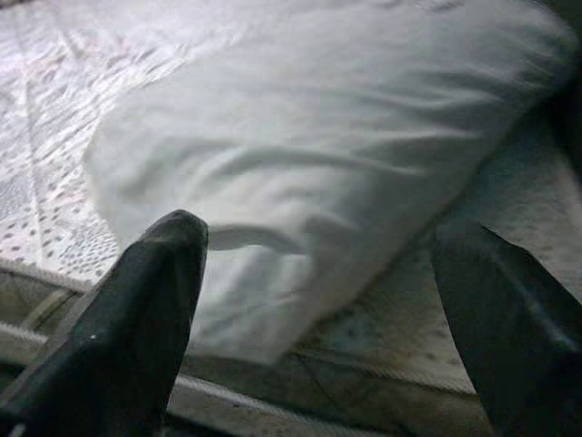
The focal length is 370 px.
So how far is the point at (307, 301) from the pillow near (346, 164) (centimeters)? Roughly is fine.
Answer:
About 9 cm.
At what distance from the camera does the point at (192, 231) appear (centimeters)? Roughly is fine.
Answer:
9 cm from the camera.
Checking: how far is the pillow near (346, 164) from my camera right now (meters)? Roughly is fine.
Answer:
It's about 0.24 m away.
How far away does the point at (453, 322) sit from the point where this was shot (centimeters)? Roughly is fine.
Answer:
9 cm, roughly.
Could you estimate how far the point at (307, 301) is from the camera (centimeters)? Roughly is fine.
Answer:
Looks like 21 cm.
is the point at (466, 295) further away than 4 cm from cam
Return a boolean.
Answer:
True
